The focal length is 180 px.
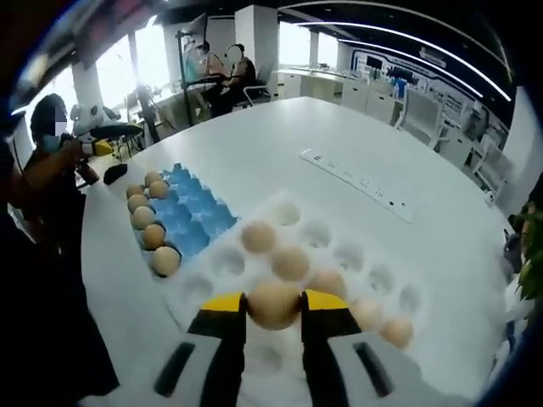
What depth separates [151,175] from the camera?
293 millimetres

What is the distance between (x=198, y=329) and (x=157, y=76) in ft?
14.838

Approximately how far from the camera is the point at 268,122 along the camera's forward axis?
1.879 feet

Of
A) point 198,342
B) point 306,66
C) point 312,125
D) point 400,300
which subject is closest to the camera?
point 198,342

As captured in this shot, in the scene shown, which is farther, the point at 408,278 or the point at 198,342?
the point at 408,278

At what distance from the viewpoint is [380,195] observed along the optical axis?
325mm

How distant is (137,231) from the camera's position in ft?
0.713

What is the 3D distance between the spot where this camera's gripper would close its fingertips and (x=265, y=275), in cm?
6.7

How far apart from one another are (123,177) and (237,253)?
468mm

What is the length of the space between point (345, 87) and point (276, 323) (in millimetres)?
2875

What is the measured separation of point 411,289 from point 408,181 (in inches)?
12.35

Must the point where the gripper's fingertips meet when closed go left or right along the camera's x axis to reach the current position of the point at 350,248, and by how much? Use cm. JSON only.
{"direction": "right", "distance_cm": 8.7}

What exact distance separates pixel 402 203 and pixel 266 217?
29.3cm

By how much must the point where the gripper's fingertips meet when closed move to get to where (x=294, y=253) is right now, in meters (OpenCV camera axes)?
(0.011, -0.007, 0.064)

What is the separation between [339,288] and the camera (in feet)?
0.525

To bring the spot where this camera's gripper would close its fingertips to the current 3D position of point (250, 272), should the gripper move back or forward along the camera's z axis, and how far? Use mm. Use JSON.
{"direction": "forward", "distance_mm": 64}

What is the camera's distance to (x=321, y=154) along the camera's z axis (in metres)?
0.423

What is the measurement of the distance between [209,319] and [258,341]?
104mm

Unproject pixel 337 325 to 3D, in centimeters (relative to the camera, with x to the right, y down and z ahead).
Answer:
(2.9, 5.4, 6.6)

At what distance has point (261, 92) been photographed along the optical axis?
5.981 ft

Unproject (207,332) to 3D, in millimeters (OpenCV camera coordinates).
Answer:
(-30, 55, 61)

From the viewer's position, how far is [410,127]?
1.257m

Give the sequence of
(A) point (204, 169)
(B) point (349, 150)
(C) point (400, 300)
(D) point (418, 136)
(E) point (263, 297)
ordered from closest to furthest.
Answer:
(E) point (263, 297)
(C) point (400, 300)
(A) point (204, 169)
(B) point (349, 150)
(D) point (418, 136)

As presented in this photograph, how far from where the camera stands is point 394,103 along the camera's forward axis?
159.5 cm

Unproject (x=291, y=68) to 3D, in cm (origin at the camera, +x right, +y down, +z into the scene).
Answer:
(49.6, -408.3, 397.6)

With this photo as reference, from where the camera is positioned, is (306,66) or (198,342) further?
(306,66)
